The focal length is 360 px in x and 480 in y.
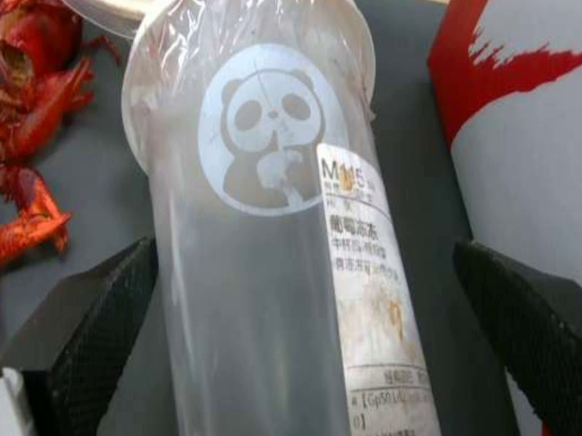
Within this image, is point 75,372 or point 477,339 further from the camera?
point 477,339

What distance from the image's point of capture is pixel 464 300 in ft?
0.53

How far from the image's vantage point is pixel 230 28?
93 mm

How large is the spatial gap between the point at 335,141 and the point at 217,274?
36mm

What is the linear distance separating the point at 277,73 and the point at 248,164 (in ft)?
0.07

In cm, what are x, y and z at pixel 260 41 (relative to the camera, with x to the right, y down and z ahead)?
(-0.8, -3.4, 9.1)

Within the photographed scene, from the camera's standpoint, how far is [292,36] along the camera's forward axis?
0.309 ft

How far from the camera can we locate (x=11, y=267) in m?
0.14

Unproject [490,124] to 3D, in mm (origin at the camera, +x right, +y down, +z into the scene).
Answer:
(84, -30, 154)

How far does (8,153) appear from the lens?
151mm

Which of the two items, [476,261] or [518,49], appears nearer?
[476,261]

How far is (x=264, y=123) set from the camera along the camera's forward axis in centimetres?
8.4

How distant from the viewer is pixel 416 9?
0.29 m

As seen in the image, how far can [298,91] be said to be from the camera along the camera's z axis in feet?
0.29

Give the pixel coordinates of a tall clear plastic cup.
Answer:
[267, 259]

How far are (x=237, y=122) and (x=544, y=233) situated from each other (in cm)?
10.0

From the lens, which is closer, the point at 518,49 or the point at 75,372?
the point at 75,372

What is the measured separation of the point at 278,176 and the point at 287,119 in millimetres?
12
